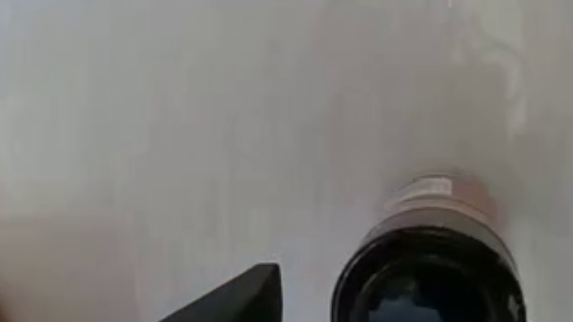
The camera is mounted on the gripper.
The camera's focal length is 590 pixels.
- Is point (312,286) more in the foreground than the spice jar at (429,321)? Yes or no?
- no
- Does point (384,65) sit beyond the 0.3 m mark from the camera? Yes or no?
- no
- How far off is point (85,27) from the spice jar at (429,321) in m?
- The distance separating the spice jar at (429,321) and point (85,27) is roughly 0.199 m.
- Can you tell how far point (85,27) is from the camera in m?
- The z-distance from the camera to point (85,27) is 0.260 m.
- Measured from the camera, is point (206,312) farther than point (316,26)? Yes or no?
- no
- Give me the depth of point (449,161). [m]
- The camera is separated from point (449,161) by 0.223 m.
